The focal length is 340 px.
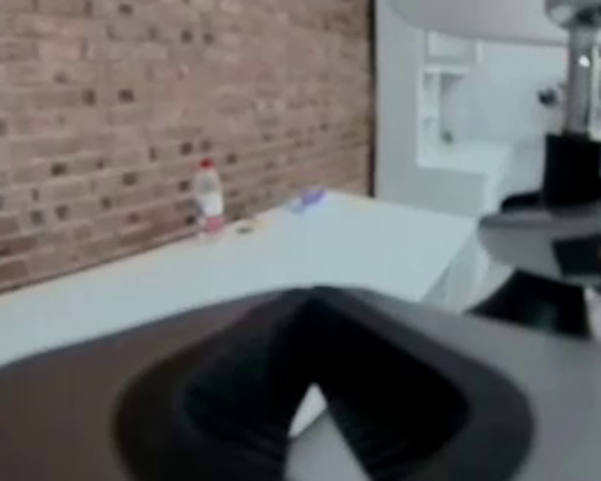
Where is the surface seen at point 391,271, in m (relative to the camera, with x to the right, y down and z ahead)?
(0.211, 0.078, 0.831)

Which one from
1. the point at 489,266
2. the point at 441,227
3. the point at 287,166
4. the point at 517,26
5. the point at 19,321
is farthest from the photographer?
the point at 489,266

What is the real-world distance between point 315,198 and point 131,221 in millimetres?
603

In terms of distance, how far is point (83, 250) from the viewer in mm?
887

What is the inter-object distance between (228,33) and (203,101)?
0.840 ft

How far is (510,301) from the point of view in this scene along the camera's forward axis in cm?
19.2

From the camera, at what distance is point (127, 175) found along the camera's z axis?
2.995 ft

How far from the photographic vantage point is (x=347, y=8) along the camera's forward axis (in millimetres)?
1400

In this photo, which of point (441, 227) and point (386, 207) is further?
point (386, 207)

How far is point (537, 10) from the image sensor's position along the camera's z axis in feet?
0.568

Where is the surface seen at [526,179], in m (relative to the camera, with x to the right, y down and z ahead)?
(1.582, -0.333, 2.166)

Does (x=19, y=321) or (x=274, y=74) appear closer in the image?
(x=19, y=321)

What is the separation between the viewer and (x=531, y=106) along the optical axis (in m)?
1.977

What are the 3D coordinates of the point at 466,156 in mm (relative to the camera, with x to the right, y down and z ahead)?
(954, -432, 1827)

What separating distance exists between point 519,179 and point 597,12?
252.1 cm

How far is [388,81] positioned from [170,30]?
1.163 m

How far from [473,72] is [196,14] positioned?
6.874ft

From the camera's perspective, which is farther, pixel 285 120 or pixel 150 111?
pixel 285 120

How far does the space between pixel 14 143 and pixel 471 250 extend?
1.829m

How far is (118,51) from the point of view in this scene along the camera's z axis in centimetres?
76.1

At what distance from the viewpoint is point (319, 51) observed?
1.342m

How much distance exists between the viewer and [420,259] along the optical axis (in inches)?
34.38

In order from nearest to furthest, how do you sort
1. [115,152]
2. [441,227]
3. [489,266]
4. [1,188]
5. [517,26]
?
[517,26], [1,188], [115,152], [441,227], [489,266]
